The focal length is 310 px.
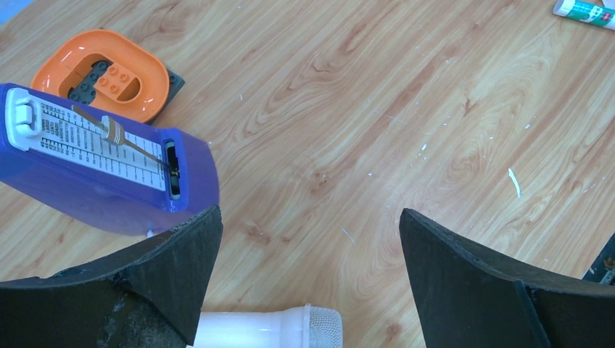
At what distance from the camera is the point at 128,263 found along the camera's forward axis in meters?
0.08

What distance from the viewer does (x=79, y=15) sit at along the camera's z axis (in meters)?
0.39

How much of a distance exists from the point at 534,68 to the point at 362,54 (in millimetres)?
211

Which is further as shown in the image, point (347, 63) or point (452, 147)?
point (347, 63)

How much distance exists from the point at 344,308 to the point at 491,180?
8.36 inches

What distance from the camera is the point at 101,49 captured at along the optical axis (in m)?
0.35

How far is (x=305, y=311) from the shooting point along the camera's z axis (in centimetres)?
28.2

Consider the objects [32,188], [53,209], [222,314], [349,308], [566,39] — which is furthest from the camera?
[566,39]

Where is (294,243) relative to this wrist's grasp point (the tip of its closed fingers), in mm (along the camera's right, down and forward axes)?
(-19, 53, 183)

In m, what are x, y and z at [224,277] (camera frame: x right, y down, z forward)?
(-0.092, 0.104, 0.325)

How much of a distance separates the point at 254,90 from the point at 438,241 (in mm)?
314

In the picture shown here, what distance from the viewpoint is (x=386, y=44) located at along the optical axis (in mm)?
385

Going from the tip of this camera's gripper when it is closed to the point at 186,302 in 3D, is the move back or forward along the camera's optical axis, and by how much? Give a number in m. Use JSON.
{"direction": "back", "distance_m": 0.040}

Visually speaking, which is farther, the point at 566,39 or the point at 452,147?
the point at 566,39

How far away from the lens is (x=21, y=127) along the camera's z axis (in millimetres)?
155

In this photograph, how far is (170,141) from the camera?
0.29 metres

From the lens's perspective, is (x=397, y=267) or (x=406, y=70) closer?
(x=397, y=267)

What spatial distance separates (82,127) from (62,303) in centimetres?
18.0

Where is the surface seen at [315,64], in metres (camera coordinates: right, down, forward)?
(0.002, -0.136, 0.379)

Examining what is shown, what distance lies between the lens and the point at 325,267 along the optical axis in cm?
32.7

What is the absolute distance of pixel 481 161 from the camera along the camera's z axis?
351 mm

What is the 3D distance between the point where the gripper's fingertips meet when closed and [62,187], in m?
0.16

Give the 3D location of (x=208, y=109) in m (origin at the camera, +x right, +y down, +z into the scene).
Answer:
(-0.122, -0.079, 0.366)

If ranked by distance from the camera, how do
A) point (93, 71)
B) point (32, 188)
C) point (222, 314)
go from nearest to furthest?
point (32, 188)
point (222, 314)
point (93, 71)

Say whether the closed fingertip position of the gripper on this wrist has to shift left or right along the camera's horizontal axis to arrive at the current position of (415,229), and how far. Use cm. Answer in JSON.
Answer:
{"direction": "right", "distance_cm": 4.3}

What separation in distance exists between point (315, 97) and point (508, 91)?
0.23 metres

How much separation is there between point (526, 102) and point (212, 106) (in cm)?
37.0
